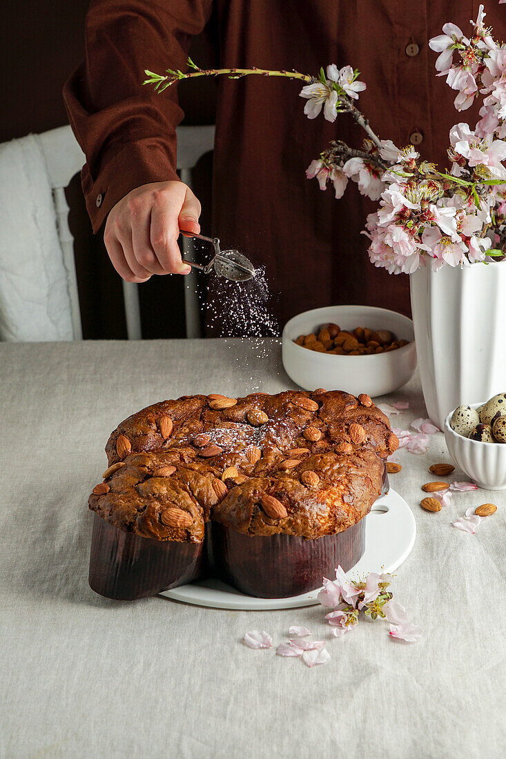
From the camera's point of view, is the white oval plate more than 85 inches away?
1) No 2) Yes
1
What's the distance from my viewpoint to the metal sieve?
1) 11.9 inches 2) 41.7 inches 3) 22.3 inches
2
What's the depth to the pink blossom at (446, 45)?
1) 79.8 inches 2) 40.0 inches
2
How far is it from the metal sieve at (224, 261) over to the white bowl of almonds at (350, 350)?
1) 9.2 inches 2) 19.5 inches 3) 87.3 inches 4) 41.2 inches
1
